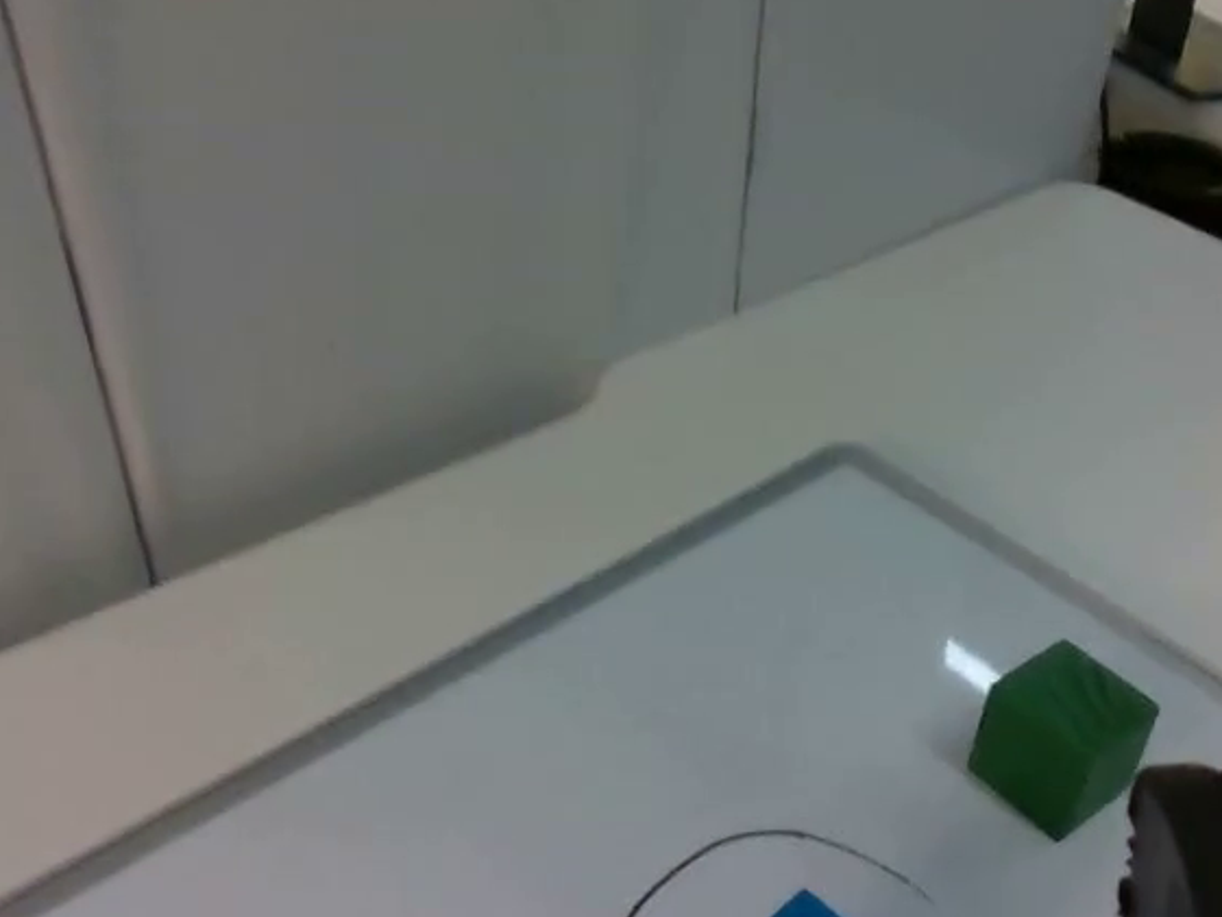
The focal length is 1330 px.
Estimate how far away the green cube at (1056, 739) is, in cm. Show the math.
True size ≈ 6.8 cm
Edges: (1009, 800), (1110, 672)
Size in the image = sqrt((1110 - 1009)^2 + (800 - 672)^2) = 163 px
Depth = focal length * true size / size in the image = 1330 * 6.8 / 163 = 55.5 cm
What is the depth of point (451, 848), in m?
0.528
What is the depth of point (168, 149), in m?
0.557
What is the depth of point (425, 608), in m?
0.640
